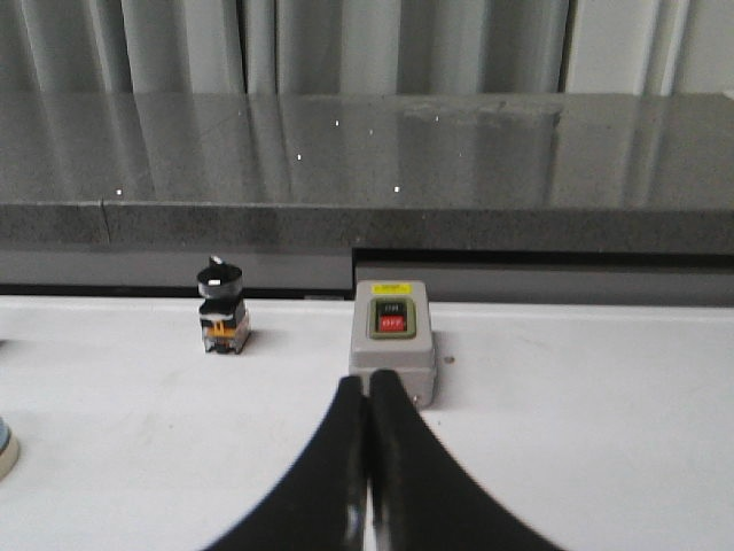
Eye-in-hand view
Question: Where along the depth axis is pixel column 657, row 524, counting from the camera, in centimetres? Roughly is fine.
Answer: 31 cm

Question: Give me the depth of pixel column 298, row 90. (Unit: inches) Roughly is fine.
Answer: 43 in

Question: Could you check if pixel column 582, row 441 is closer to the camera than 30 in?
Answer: yes

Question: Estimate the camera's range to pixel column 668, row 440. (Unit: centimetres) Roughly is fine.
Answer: 37 cm

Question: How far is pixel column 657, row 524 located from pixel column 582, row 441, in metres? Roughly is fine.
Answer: 0.07 m

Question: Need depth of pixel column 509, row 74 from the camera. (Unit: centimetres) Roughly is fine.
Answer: 107 cm

